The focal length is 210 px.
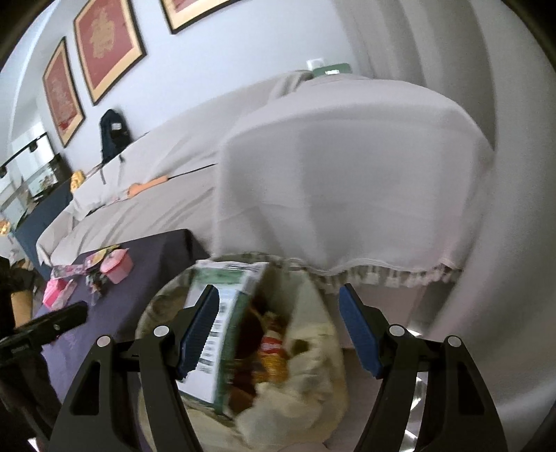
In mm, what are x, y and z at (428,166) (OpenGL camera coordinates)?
(143, 65, -162)

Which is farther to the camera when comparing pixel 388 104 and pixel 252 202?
pixel 252 202

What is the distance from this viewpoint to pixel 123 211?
30.88 inches

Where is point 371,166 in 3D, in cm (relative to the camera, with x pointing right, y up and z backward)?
(8.8, 6.4, -18.5)

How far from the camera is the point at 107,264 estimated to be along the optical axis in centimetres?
29.6

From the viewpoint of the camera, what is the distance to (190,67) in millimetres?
818

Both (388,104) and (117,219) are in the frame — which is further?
(117,219)

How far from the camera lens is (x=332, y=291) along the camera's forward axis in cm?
28.2

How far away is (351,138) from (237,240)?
179mm

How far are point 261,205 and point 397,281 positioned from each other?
21.4cm

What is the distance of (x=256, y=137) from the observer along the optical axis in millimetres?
196

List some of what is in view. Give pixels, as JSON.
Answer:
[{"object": "green-and-white carton", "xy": [222, 313]}]

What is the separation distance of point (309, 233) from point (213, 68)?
3.519 feet

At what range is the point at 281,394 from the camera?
12.4cm

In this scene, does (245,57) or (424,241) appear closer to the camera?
(424,241)

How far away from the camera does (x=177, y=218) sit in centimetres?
52.3

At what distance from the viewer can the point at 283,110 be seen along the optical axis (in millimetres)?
203

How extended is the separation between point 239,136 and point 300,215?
10.8cm
